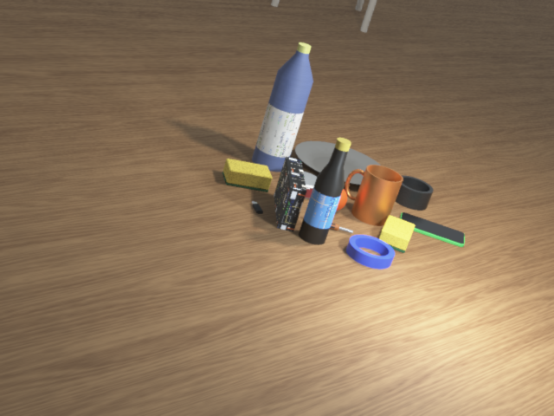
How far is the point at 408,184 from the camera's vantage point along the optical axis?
244.0 cm

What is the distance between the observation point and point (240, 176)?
2188 millimetres

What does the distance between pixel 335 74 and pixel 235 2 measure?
736 mm

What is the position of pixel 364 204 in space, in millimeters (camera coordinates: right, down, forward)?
(201, -9, 2210)

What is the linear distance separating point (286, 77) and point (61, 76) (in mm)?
645

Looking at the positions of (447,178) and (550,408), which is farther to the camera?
(447,178)

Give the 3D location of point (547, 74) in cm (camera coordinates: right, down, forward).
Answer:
(118.3, -58.5, 422.3)

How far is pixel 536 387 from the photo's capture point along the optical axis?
69.69 inches

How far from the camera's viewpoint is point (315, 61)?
3.349m

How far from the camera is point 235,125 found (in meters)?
2.559

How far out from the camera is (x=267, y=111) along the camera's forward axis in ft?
7.567

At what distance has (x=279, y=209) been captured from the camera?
2098 mm

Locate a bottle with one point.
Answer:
(325, 197)

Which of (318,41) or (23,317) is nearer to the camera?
(23,317)

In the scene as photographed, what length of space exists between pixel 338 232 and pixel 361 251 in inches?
4.90

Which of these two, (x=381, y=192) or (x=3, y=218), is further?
(x=381, y=192)

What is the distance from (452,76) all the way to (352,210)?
1.615 metres

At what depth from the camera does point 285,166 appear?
2.151 meters
